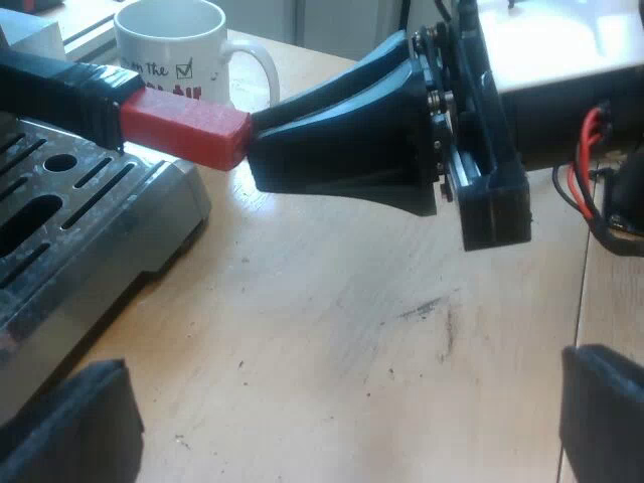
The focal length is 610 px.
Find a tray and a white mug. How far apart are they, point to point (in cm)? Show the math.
Tray: pixel (81, 221), depth ≈ 33.8 cm
White mug: pixel (176, 49), depth ≈ 43.2 cm
Gap across the image ≈ 13.0 cm
Depth gap = 43.2 − 33.8 = 9.4 cm
Total distance = √(gap across the image² + depth gap²) = √(13.0² + 9.4²) = 16.0 cm
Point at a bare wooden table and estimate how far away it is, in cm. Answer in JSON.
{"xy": [332, 322], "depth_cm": 37.2}
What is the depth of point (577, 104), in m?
0.204
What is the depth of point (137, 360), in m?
0.341
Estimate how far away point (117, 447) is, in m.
0.110
